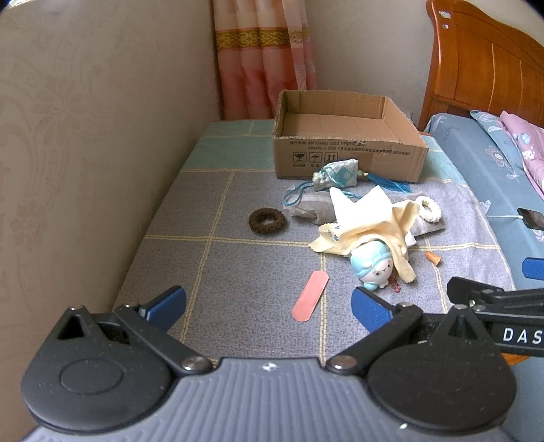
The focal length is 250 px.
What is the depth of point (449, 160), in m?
0.44
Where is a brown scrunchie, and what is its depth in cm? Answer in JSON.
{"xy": [267, 220], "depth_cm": 34.7}
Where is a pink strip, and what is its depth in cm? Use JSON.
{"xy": [309, 295], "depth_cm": 26.9}
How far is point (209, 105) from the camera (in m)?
0.67
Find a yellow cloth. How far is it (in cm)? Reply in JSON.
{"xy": [367, 226], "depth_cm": 26.0}
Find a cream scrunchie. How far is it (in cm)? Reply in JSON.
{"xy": [429, 207], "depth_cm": 32.3}
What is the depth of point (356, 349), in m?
0.07
